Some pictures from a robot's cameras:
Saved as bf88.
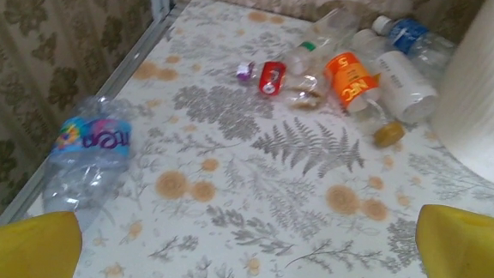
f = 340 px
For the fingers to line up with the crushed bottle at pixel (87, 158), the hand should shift 18.1 centimeters to the left.
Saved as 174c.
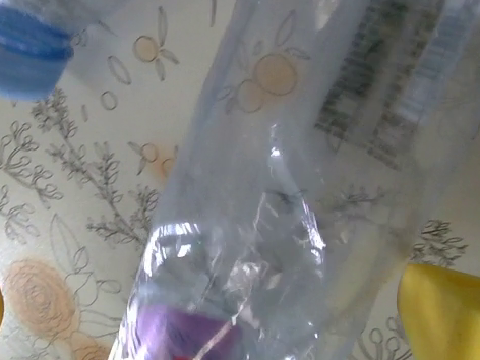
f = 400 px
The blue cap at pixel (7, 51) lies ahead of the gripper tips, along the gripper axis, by 3.3 centimeters.
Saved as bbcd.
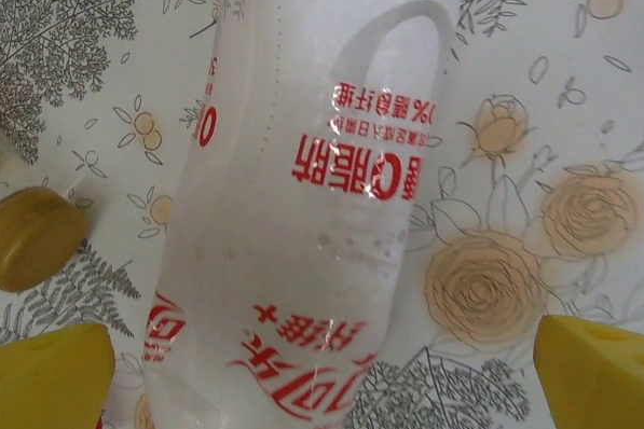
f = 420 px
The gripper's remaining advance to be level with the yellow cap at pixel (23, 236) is 6.0 centimeters.
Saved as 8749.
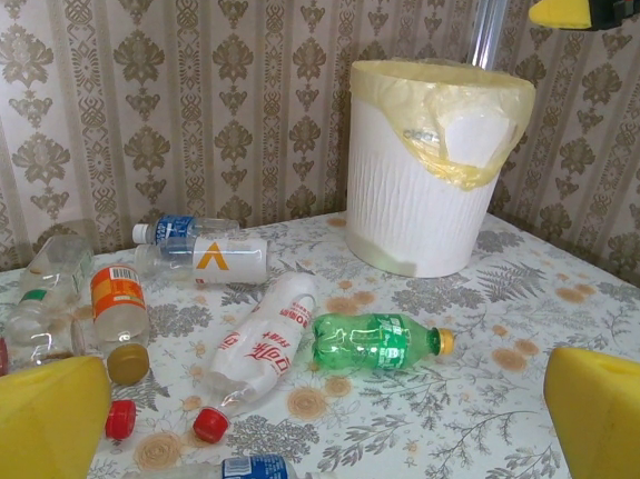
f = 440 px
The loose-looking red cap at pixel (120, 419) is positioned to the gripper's left.
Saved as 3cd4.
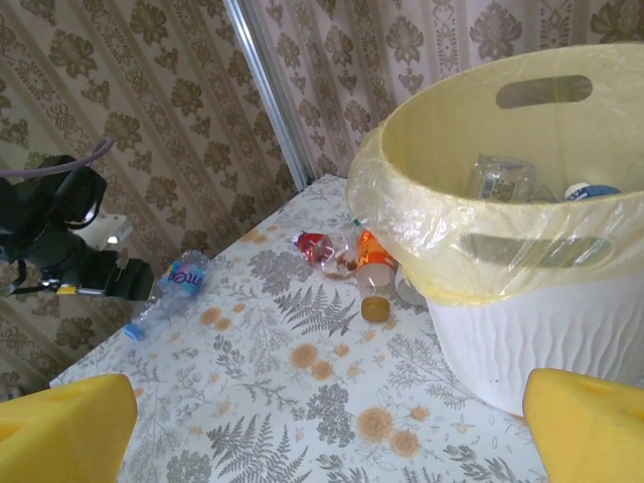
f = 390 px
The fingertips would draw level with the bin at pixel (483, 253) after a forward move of 16.4 centimeters.
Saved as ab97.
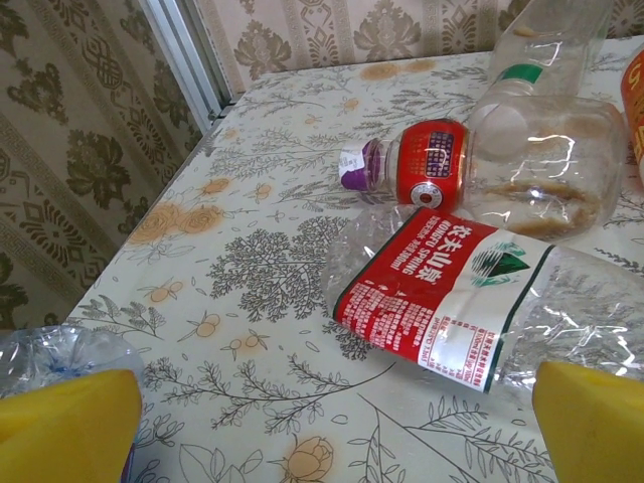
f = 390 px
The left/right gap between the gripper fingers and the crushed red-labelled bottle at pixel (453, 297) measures 4.7 centimeters to the right.
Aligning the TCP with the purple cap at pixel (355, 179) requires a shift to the right.
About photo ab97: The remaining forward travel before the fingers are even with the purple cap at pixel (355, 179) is 16.8 centimeters.
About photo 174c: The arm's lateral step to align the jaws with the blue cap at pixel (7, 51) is 4.9 centimeters to the left.
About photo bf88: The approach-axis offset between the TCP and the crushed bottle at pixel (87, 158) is 25.3 centimeters.
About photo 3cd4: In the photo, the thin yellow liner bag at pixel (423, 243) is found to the right of the gripper.
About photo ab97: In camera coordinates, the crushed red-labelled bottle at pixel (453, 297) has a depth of 15.1 centimeters.
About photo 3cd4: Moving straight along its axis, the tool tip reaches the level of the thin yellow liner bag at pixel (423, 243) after 18.4 centimeters.
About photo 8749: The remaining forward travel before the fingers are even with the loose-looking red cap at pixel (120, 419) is 18.9 centimeters.
